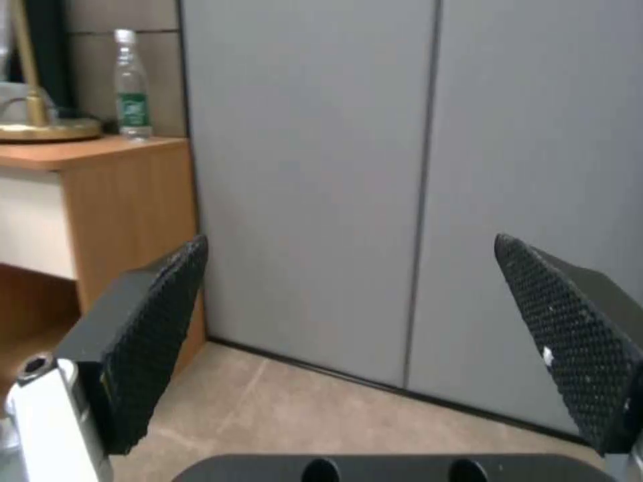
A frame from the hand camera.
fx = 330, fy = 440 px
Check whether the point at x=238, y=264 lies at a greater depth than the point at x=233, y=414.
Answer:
yep
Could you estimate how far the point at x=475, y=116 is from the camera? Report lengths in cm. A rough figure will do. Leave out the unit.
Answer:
60
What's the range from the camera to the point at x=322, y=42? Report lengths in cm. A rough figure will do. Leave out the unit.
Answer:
65
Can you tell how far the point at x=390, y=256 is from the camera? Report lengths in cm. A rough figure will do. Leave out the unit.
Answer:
73
